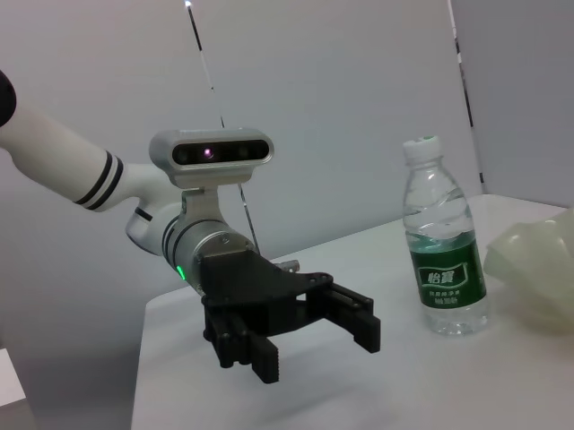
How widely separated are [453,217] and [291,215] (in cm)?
46.8

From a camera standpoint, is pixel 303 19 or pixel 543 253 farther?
pixel 303 19

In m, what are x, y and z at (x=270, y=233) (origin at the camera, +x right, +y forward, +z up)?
(-0.038, 0.913, -0.029)

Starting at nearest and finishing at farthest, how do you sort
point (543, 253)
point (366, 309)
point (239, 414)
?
point (366, 309) → point (239, 414) → point (543, 253)

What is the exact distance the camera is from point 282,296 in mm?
384

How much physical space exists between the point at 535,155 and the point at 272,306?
0.57 meters

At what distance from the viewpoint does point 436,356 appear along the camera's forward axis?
469 mm

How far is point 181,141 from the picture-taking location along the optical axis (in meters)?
0.41

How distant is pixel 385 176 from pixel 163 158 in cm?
56.6

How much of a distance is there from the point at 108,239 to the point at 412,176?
0.54m

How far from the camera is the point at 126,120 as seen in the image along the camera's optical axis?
0.84m

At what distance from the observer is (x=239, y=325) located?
0.36 metres

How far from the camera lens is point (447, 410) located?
0.39m

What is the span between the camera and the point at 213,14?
0.83 metres

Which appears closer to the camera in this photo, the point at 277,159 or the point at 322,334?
the point at 322,334

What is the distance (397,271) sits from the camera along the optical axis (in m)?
0.69

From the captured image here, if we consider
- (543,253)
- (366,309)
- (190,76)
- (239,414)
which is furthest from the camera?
(190,76)

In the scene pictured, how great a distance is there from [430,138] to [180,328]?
40.5 centimetres

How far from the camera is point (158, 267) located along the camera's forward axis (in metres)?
0.88

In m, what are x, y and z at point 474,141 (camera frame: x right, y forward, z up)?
(0.308, 0.925, 0.126)

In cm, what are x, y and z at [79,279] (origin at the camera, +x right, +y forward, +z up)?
(-33.2, 85.2, -9.8)

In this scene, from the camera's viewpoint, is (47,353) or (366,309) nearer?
(366,309)

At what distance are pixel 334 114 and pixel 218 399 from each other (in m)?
0.53
